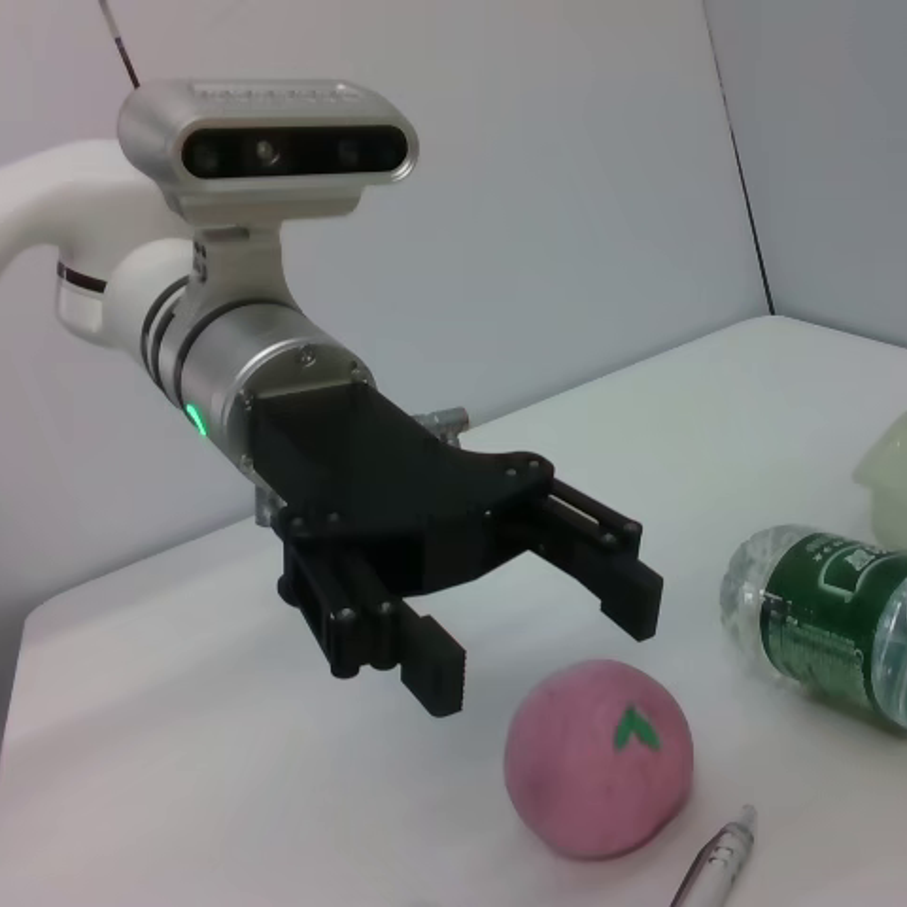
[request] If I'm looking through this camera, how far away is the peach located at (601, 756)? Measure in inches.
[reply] roughly 15.4 in
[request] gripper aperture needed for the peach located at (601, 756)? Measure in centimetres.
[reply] roughly 6.7 cm
